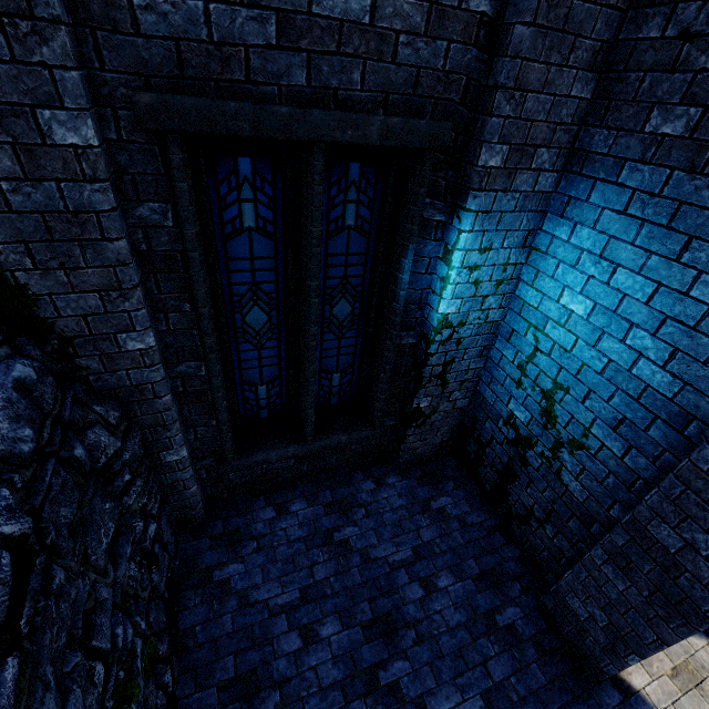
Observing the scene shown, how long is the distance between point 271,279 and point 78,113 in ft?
6.32

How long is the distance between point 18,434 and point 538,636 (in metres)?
5.29

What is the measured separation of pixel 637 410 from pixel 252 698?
4506 millimetres

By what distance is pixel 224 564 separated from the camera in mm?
4309

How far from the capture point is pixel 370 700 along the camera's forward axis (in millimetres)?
3469

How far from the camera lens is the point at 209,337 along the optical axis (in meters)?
3.32

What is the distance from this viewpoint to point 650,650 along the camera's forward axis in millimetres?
3072

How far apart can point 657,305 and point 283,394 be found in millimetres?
4005

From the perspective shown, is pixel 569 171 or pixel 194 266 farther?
pixel 569 171

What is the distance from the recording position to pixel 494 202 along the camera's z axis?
3.35m

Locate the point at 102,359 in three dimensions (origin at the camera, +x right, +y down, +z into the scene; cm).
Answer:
(-207, 4, 291)

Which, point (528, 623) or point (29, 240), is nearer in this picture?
point (29, 240)

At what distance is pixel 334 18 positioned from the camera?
2387 millimetres

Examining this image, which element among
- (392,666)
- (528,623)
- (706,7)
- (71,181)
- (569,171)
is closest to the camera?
(71,181)

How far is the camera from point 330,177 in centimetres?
332

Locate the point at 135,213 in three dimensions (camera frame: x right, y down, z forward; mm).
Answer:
(-1630, -1052, 2641)

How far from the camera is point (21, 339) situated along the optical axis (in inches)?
101

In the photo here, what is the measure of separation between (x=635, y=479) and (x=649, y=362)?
111 cm

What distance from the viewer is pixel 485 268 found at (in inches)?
150

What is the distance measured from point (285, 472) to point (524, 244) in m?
4.26

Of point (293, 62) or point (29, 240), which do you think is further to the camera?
point (293, 62)

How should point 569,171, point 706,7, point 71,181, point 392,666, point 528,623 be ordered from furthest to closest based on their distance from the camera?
point 528,623
point 392,666
point 569,171
point 706,7
point 71,181

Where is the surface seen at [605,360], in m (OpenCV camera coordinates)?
(2.40, 0.06, 3.39)
